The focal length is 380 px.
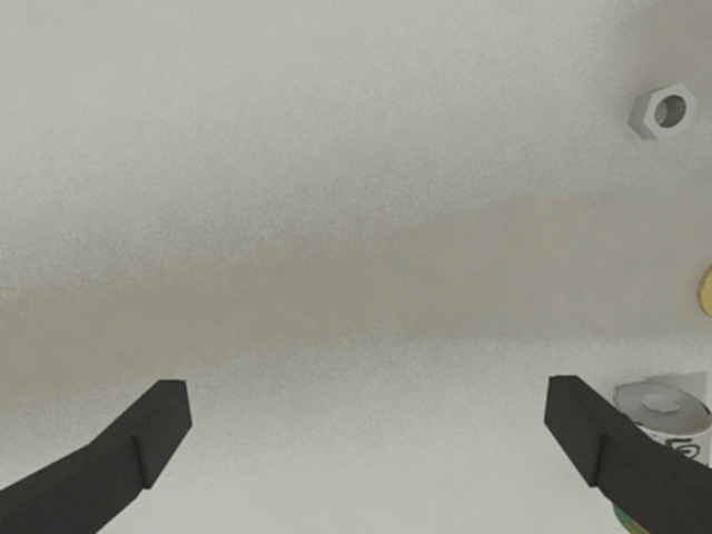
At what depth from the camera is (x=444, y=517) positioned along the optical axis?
158 millimetres

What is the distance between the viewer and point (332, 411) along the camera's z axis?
14.2 centimetres

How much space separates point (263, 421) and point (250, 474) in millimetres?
27

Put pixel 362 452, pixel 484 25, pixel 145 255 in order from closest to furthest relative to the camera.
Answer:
pixel 484 25
pixel 145 255
pixel 362 452

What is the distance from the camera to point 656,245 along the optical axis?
0.122m

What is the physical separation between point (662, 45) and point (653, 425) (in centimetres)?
11.3

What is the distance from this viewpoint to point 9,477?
0.152m

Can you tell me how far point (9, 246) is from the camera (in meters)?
0.123

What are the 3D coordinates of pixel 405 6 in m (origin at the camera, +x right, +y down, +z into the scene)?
(0.013, -0.071, 0.102)

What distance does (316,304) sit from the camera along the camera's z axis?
0.422ft

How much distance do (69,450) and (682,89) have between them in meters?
0.238

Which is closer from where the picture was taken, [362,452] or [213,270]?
[213,270]

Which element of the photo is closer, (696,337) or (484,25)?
(484,25)

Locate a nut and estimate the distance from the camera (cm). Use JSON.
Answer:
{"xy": [674, 112], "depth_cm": 10.7}

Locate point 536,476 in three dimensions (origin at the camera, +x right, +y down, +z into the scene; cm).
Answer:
(7.2, 8.4, 15.1)

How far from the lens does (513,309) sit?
129 millimetres

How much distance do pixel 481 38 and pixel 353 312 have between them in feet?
0.295

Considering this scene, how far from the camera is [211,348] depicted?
0.440ft
